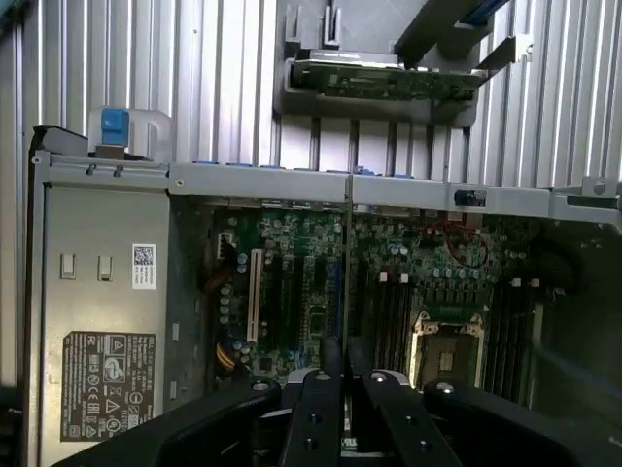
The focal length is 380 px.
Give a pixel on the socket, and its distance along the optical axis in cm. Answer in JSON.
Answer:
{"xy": [449, 344], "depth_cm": 39.1}

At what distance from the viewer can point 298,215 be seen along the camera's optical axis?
370 mm

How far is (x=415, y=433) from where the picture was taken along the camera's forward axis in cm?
7.9

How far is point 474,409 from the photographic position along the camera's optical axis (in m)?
0.09

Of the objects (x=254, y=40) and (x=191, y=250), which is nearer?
(x=191, y=250)

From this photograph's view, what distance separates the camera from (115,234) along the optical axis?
211 millimetres

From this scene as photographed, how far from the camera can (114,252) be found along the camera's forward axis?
0.695 feet

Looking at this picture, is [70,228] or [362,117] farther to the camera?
[362,117]

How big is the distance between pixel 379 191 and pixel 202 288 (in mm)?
189

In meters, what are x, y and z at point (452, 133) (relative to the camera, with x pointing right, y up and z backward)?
(0.149, 0.109, -0.399)

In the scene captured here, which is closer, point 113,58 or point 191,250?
point 191,250

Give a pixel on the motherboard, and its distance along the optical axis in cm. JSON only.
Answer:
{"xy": [311, 282], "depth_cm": 37.4}

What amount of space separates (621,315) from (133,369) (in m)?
0.36

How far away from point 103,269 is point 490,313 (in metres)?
0.36

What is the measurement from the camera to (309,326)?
1.236 ft

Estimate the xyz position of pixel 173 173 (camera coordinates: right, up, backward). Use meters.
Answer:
(-0.075, 0.035, -0.209)

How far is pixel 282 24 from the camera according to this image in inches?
14.60

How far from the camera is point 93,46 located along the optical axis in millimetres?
357

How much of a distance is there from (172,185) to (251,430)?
150 millimetres
